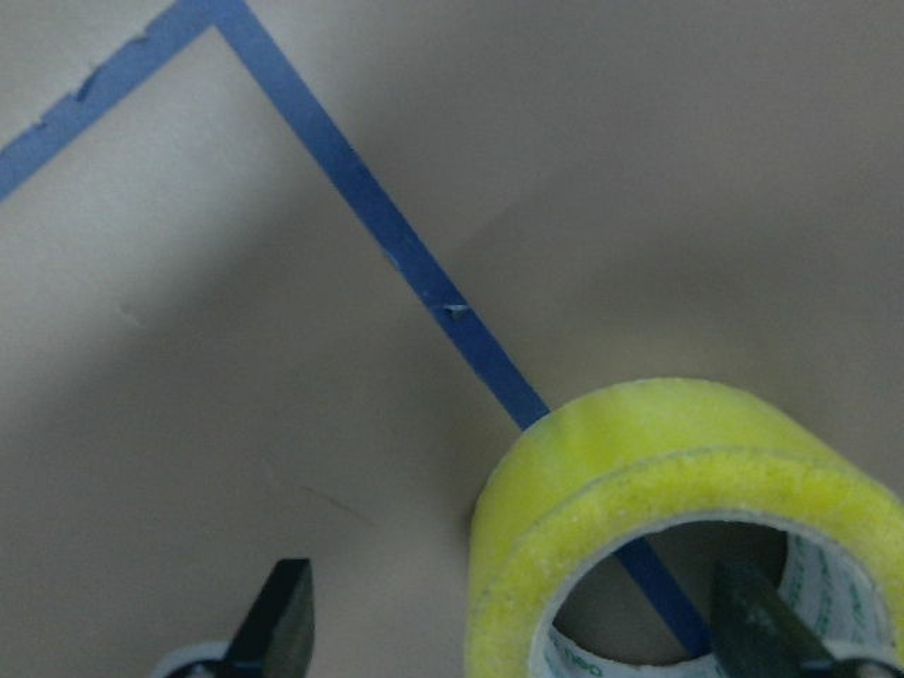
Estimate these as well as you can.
1. Left or right of the claw is the tape at (x=641, y=458)? Return JSON.
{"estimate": "right"}
2. Up-down offset from the TCP line to the tape at (x=641, y=458), per the wrist camera, in centimeters? Return JSON. Positive means down.
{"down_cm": -3.3}
3. Could you estimate how far the tape at (x=641, y=458) is from the camera, in centimeters? Return JSON.
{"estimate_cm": 14.5}
